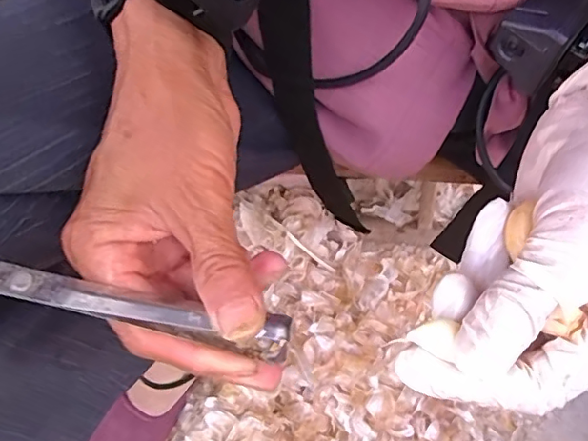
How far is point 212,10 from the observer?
229 mm

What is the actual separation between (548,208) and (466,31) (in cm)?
13.9

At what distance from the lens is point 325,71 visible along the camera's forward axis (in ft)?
0.993

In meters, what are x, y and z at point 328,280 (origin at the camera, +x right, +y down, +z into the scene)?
(0.042, 0.071, 0.628)

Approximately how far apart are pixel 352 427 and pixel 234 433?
0.122 meters

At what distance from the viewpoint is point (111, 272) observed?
22.1 cm

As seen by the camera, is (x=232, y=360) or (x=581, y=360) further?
(x=232, y=360)

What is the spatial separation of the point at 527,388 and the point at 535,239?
0.162 feet

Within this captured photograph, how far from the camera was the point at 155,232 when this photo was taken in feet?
0.749

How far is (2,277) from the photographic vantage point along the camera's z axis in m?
0.210

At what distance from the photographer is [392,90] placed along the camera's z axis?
28.7cm

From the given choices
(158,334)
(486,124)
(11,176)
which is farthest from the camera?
(486,124)

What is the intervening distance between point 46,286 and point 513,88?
0.812 ft

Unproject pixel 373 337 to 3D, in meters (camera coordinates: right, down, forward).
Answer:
(0.089, 0.132, 0.591)

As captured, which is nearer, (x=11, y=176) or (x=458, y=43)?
(x=11, y=176)

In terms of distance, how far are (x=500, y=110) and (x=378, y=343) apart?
14.01 inches

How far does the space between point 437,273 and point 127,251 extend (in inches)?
18.38

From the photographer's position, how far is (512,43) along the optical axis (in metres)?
0.223

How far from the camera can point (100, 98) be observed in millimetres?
276

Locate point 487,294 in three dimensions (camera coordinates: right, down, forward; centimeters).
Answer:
(6.3, 2.4, 16.7)

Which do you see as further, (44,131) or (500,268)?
(44,131)

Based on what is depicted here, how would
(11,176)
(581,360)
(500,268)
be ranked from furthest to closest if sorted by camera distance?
1. (11,176)
2. (500,268)
3. (581,360)

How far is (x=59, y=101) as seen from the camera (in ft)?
0.860
